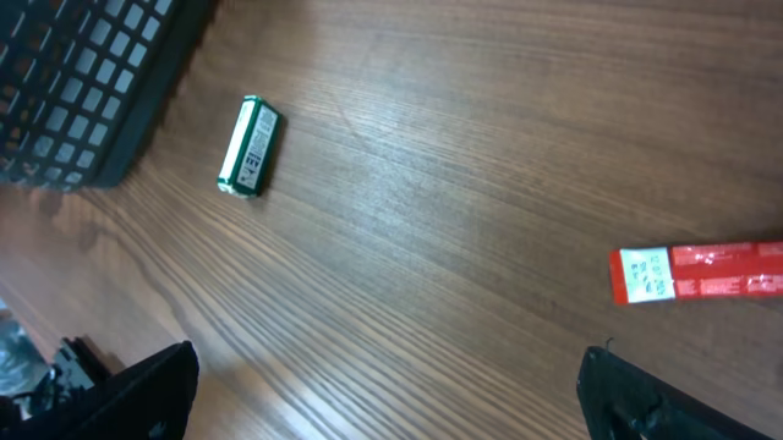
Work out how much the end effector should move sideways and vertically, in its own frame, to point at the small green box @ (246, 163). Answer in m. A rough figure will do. Left by 0.14 meters and down by 0.04 meters.
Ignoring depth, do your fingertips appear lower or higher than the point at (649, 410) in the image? Higher.
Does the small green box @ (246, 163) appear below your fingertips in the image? No.
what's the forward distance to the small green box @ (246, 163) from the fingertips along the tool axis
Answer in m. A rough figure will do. 0.31 meters.
